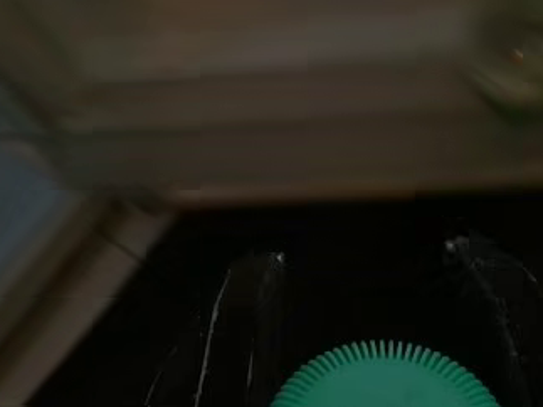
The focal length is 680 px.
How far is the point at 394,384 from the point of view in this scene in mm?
77

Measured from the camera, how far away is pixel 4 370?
2.403ft

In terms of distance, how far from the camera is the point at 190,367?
8.0cm

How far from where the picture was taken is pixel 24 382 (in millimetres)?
722

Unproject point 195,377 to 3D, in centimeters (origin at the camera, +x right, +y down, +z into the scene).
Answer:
(-0.8, 2.0, 7.9)

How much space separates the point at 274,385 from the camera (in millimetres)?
84

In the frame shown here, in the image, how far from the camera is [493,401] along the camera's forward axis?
0.078m

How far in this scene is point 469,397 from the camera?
76mm

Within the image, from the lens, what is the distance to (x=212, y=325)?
0.280 feet

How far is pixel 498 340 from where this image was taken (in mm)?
83
